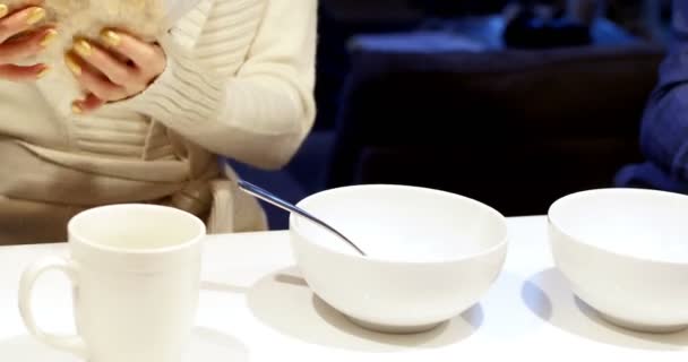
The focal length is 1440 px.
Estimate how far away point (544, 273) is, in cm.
111.3
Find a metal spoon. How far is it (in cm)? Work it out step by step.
Position in the image: (290, 208)
Opposite edges: (237, 181), (364, 252)
Size in pixels = √((364 - 237)² + (252 - 181)²) = 145 px
Real size ≈ 10.8 cm
Depth = focal length × real size / size in pixels = 1440 × 10.8 / 145 = 107.3 cm
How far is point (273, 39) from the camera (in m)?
1.37
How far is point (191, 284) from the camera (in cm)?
92.9
